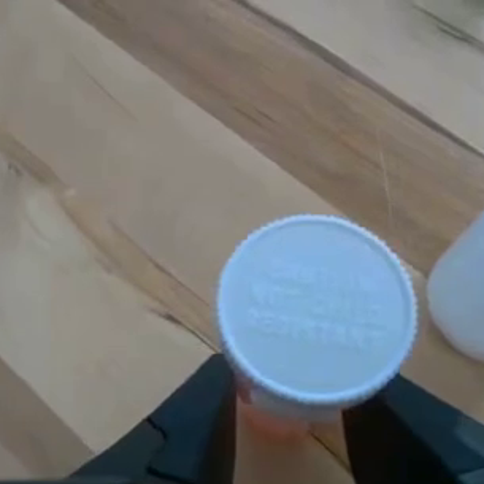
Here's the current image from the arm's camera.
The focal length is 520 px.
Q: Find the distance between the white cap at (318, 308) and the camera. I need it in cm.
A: 6.7 centimetres
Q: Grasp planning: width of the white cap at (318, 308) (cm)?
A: 2.7 centimetres
